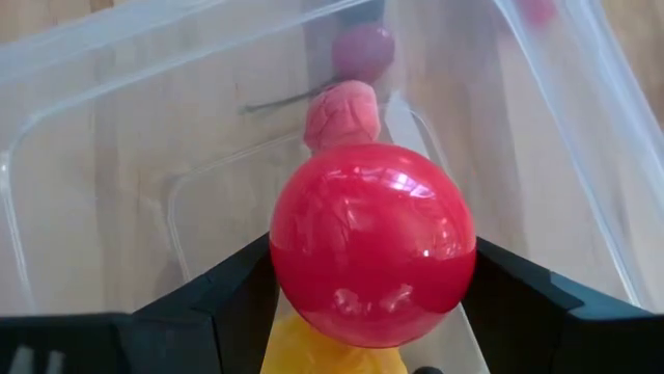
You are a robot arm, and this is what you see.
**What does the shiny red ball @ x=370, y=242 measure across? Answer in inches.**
That'd be about 1.9 in.

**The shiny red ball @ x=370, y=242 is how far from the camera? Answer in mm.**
About 71 mm from the camera.

